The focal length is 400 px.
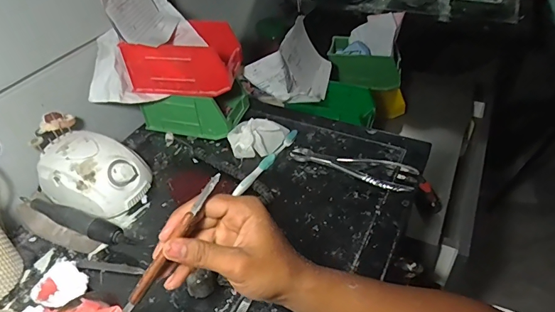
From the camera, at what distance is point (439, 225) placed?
719 millimetres

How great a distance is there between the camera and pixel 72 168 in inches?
21.23

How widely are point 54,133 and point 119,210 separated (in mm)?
151

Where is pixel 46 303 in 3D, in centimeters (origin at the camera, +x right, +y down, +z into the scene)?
(-26.1, 16.7, 45.0)

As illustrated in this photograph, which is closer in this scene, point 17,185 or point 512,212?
point 17,185

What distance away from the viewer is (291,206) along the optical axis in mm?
564

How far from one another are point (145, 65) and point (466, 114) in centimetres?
78.4

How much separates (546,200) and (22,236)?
1.515 meters

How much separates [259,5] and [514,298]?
1155mm

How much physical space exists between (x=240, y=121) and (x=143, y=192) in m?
0.210

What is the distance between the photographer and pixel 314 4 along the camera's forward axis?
1.113m

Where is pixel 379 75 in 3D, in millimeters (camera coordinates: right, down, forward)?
(227, -179, 884)

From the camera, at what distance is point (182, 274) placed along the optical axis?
35.8cm

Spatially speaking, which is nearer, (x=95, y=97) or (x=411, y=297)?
(x=411, y=297)

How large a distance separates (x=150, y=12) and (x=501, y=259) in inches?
50.05

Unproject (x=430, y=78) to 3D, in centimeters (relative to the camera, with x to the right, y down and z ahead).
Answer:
(37.5, -19.0, 97.2)

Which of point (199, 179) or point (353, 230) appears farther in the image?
point (199, 179)

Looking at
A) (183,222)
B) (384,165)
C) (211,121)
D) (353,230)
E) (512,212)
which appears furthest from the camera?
(512,212)

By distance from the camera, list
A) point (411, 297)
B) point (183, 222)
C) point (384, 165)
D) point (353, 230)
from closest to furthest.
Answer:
point (183, 222) < point (411, 297) < point (353, 230) < point (384, 165)

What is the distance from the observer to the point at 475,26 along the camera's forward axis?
37.87 inches

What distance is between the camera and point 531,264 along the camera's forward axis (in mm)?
1258

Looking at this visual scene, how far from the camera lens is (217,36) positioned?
2.141ft

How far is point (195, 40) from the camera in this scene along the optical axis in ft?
2.154
